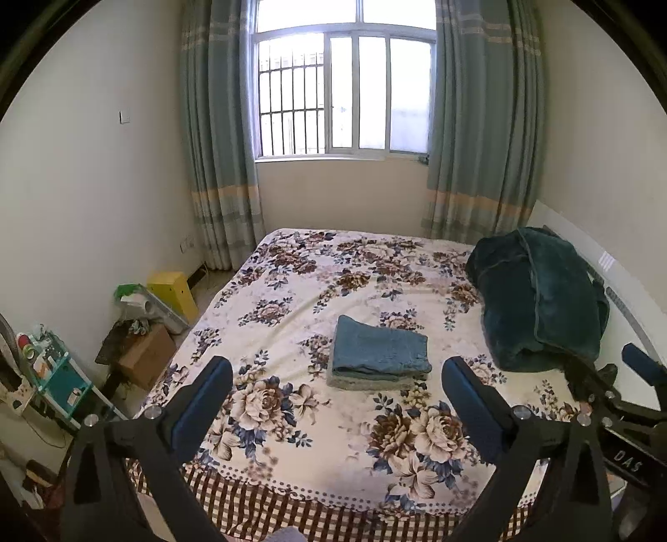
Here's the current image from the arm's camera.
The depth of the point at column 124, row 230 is 1240 millimetres.
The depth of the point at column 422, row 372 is 739 millimetres.
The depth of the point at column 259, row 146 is 1855 millimetres.
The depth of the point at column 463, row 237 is 1745 millimetres.
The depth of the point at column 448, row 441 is 606 millimetres.
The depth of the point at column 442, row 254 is 1488 millimetres.
